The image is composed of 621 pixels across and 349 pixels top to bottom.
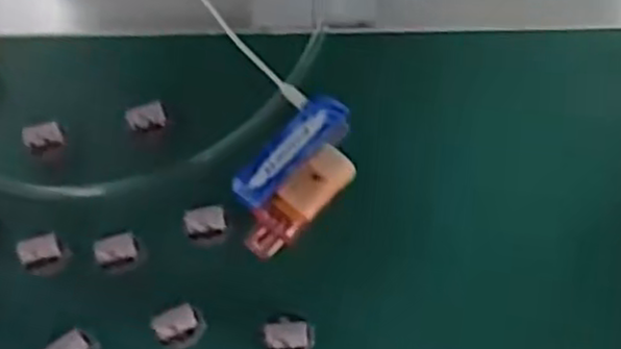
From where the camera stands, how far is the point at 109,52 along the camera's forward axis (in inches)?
19.51

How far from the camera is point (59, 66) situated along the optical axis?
48.4 cm

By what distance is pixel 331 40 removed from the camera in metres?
0.479

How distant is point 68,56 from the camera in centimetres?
48.7

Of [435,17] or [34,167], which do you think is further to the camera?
[435,17]

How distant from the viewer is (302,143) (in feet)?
1.405

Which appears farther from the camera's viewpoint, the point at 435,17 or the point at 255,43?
the point at 435,17

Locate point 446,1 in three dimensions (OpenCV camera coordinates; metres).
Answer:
(0.092, -0.117, 0.511)

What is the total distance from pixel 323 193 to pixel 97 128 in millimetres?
164

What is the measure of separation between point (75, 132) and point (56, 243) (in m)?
0.092

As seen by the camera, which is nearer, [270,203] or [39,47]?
[270,203]

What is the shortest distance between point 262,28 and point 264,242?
146mm

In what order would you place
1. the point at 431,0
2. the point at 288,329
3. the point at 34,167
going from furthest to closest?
the point at 431,0 → the point at 34,167 → the point at 288,329

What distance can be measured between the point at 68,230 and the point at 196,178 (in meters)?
0.076

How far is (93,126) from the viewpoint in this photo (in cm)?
48.9

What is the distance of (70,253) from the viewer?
1.410 ft

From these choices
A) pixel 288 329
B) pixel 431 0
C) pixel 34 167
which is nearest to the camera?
pixel 288 329

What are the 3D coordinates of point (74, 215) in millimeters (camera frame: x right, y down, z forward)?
(-131, 22, 426)

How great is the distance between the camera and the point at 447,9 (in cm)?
51.3

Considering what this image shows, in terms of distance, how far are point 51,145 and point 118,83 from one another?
0.073 metres

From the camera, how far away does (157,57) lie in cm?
50.8

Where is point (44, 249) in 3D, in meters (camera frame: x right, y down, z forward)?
(-0.144, 0.041, 0.416)

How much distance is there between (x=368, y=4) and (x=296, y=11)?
0.156 ft
